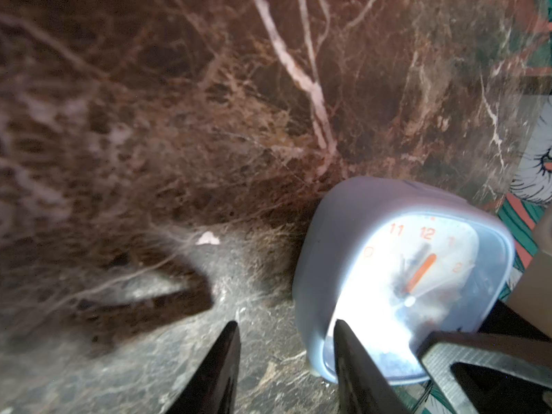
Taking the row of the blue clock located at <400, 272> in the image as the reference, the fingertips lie below it.
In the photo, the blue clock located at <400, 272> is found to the right of the gripper.
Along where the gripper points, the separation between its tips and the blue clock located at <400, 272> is 3.3 centimeters.
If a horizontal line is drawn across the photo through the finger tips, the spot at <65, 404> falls below it.
